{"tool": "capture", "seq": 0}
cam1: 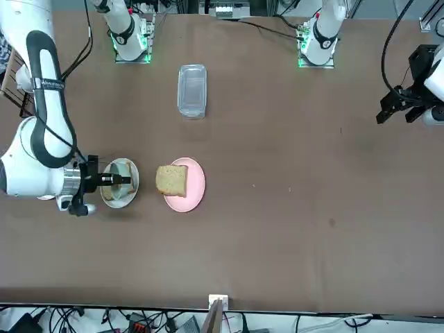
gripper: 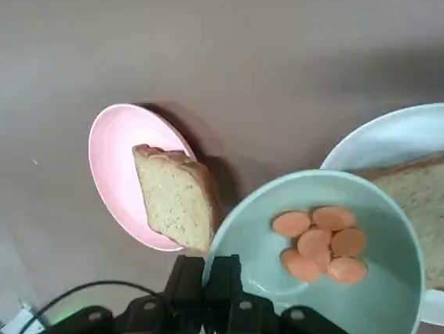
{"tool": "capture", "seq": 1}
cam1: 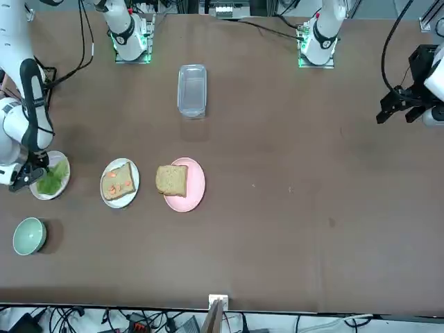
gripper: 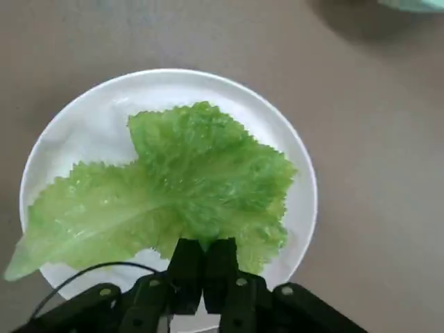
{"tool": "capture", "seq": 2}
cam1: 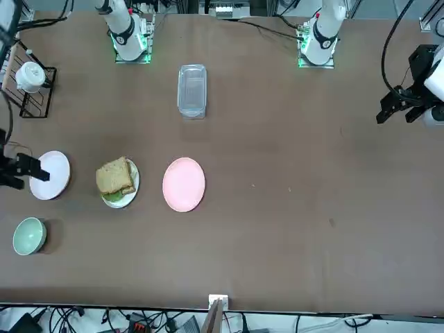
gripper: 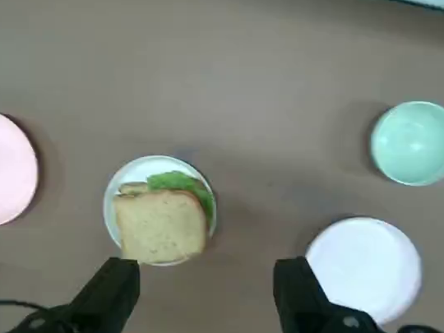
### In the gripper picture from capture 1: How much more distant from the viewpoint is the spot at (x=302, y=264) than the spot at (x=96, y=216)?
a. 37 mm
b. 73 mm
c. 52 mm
b

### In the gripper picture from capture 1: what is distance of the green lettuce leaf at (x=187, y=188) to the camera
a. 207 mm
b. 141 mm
b

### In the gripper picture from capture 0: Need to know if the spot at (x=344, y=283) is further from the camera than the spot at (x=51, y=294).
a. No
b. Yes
a

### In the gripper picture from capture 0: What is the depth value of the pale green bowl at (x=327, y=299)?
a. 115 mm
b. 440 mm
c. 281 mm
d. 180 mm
d

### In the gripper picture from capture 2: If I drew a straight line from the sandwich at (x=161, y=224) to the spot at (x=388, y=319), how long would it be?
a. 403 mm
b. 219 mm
a

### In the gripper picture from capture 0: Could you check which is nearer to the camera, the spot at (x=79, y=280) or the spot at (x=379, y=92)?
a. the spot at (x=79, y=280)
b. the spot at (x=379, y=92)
b

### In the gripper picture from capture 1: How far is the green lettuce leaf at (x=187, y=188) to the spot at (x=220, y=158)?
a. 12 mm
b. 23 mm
b

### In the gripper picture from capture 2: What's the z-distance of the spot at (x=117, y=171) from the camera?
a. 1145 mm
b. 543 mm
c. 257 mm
b

